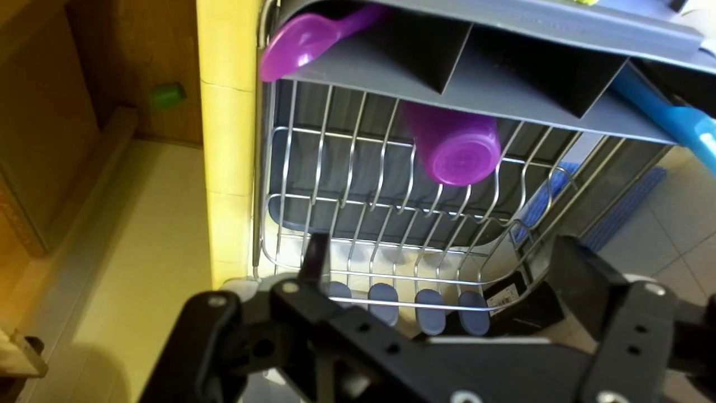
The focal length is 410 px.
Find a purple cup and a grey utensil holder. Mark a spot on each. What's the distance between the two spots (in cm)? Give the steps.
Purple cup: at (457, 146), depth ~ 29.2 cm
Grey utensil holder: at (380, 73), depth ~ 24.7 cm
Offset across the image ~ 6.9 cm
Depth offset = 29.2 - 24.7 = 4.5 cm
Distance = sqrt(offset across the image**2 + depth offset**2) = sqrt(6.9**2 + 4.5**2) = 8.2 cm
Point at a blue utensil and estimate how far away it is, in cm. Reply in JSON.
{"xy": [693, 131], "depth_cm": 26.5}
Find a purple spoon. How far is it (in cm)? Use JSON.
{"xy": [305, 42], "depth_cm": 21.8}
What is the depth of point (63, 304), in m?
1.057
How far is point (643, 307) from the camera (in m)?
0.103
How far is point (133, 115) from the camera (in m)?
1.377
